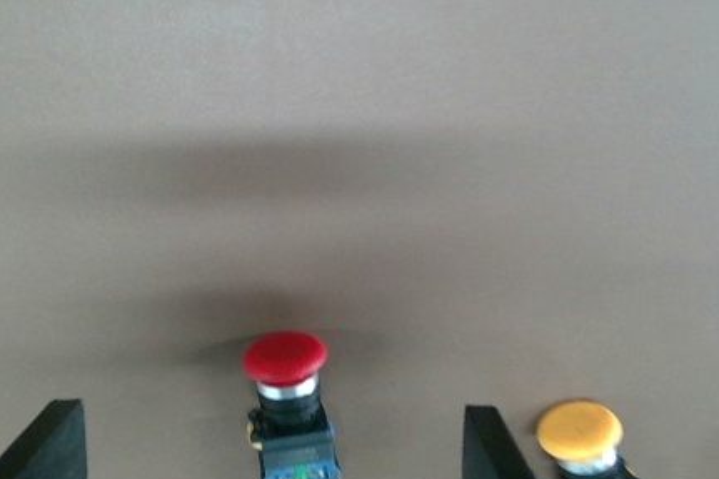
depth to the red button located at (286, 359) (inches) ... 11.4
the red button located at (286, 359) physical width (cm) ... 3.9
